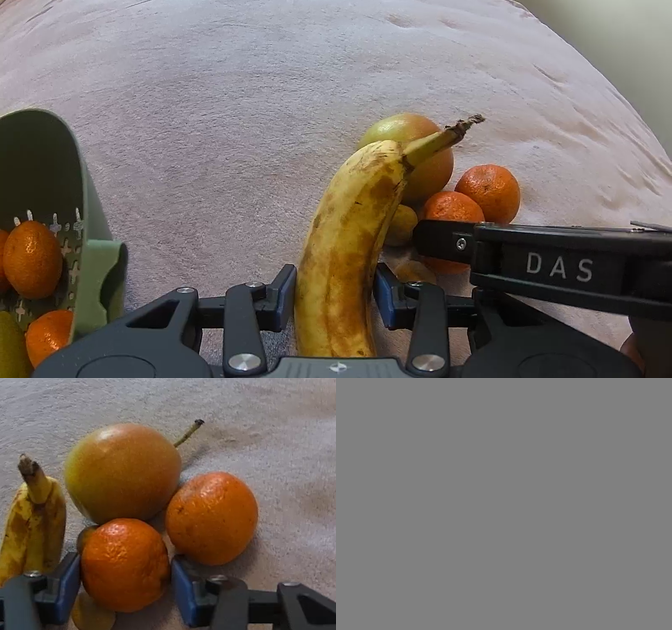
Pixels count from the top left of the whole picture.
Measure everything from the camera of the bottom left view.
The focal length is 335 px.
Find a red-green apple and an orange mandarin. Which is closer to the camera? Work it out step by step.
Red-green apple: at (120, 476), depth ≈ 17.4 cm
Orange mandarin: at (125, 563), depth ≈ 13.1 cm
Comparison: 13.1 < 17.4
Closer to the camera: orange mandarin
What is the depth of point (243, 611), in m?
0.076
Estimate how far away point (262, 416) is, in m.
0.208
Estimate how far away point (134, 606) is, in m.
0.134
